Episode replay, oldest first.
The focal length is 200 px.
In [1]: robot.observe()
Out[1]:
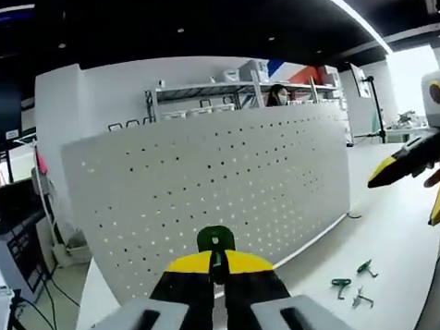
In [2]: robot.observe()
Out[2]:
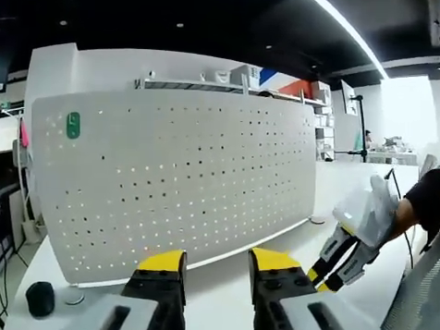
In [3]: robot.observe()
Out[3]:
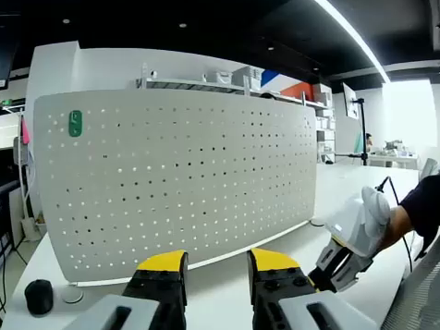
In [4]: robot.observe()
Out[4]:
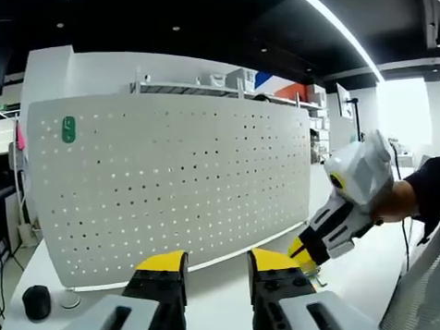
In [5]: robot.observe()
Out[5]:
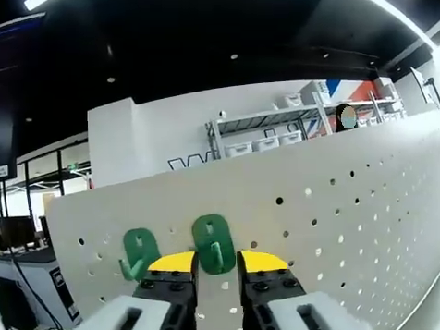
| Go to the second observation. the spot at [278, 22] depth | 233.5 cm |
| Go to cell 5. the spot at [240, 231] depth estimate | 12.9 cm |
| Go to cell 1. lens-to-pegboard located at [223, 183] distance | 34.9 cm |
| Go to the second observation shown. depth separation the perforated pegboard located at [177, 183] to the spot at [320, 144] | 375.8 cm |
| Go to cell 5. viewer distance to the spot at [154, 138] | 270.4 cm |
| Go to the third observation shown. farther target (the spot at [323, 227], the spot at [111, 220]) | the spot at [323, 227] |
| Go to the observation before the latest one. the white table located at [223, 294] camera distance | 30.7 cm |
